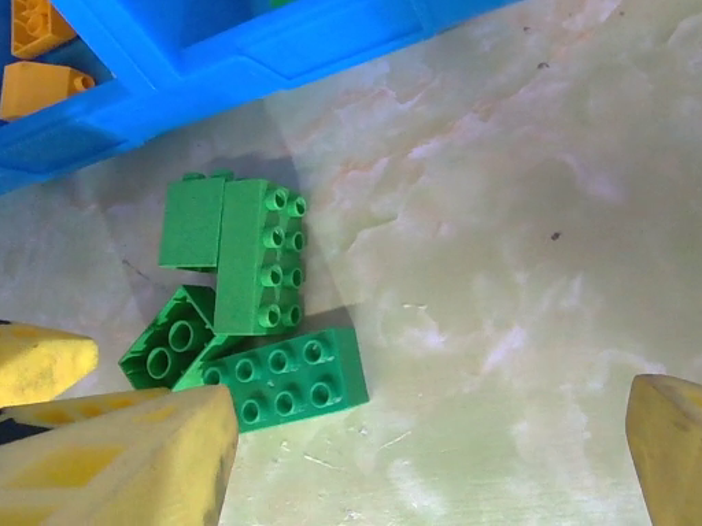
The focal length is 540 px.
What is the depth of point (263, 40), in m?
0.206
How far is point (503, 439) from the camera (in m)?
0.197
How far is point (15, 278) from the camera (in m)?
0.306
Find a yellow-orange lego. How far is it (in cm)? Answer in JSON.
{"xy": [40, 29], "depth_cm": 30.5}
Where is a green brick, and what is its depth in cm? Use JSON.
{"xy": [305, 376], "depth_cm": 20.9}
